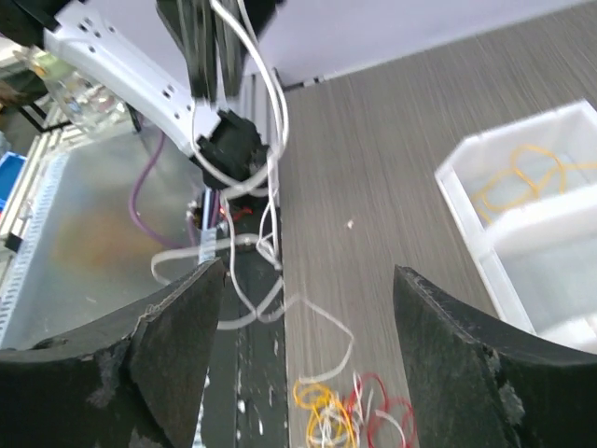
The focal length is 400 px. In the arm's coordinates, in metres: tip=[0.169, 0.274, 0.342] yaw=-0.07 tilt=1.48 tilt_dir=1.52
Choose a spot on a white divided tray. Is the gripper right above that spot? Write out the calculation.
White divided tray: pixel (585, 240)
Where the gripper would land: (395, 417)
Error right in the picture: about 0.233 m
Error up in the picture: about 0.171 m
Picture right, in the arm's axes = (cos(yaw), sin(yaw)) = (cos(-0.07), sin(-0.07)) = (0.998, -0.070)
Picture up, in the arm's axes = (-sin(yaw), cos(yaw)) = (0.070, 0.998)
Move = error right * picture right + error up * picture up = 0.233 * (0.998, -0.070) + 0.171 * (0.070, 0.998) = (0.245, 0.154) m
Target = tip + move = (0.169, 0.274) + (0.245, 0.154) = (0.414, 0.428) m
Distance to move = sqrt(0.245^2 + 0.154^2) = 0.289 m
Lined up (within 0.02 m)? 0.289 >= 0.02, so no
